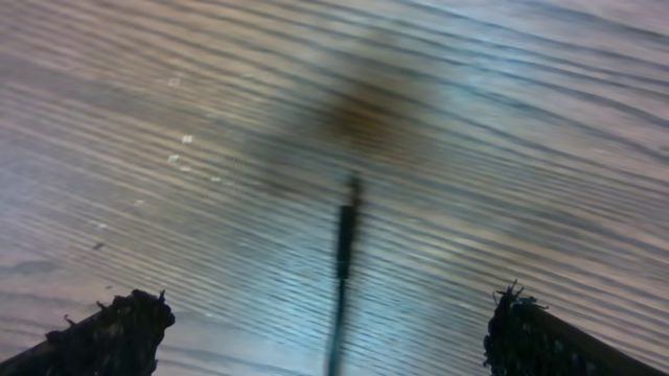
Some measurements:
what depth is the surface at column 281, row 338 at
15.4 cm

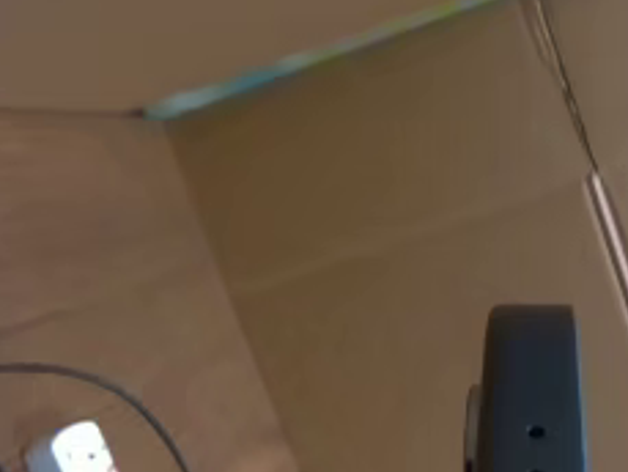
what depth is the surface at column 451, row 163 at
98.2 cm

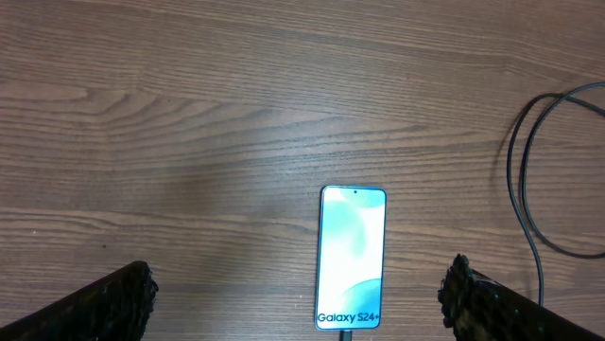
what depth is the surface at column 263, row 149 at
33.7 cm

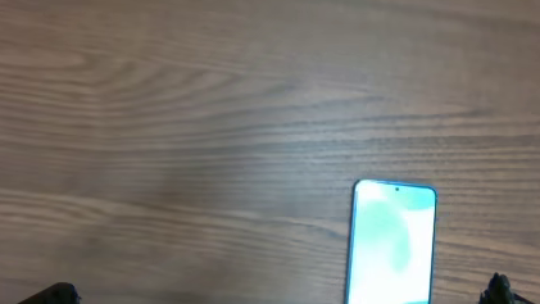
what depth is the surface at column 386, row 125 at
38.2 cm

